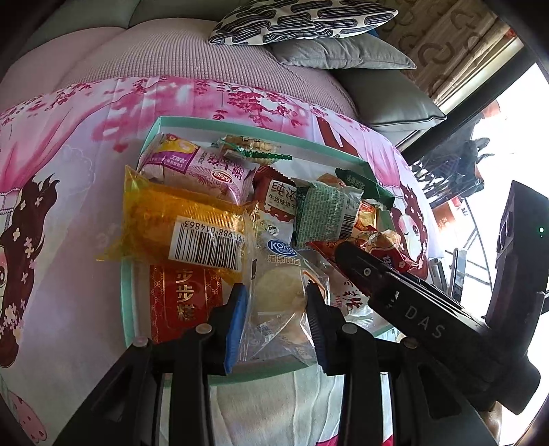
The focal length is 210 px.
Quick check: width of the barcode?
~2.2 centimetres.
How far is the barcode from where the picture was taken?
~10.1 centimetres.
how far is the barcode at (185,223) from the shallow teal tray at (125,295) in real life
~6.4 centimetres.
